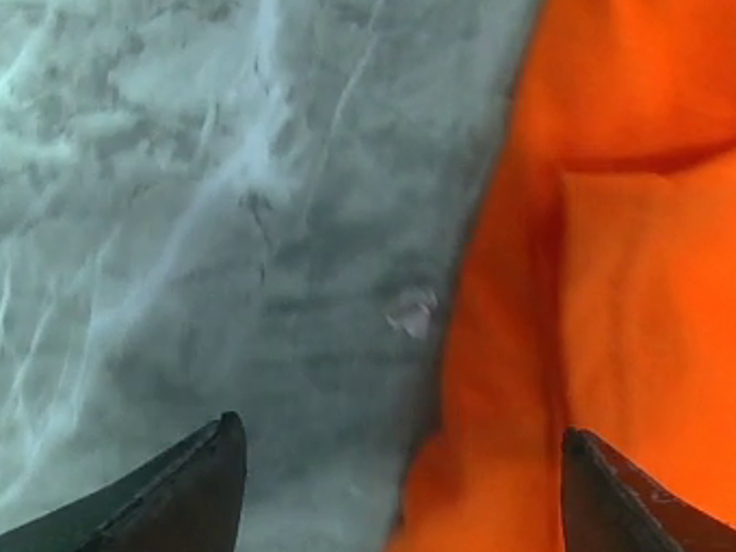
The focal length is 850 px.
What depth would a depth sensor at the camera report for point x=169, y=382, in millimetres? Return JSON. Answer: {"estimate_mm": 150}
Range to point x=291, y=83, in millimetres? Return JSON. Answer: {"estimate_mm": 138}
Work out how far point x=330, y=46 is from the camera's viewpoint. (in millimetres) Return JSON. Answer: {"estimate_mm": 138}
Checking: how far is point x=154, y=273 from my camera right now, in millimetres? Return JSON. Answer: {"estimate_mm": 143}
I'd like the distance from the camera to point x=159, y=161. (in millimetres) Return JSON. Answer: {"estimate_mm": 137}
What is the direct line distance between point x=169, y=382 and point x=159, y=161, in millimetres? Return JSON. Answer: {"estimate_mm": 38}
Guess how far point x=423, y=14 is from the lens. (in millimetres) Return JSON. Answer: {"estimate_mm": 140}
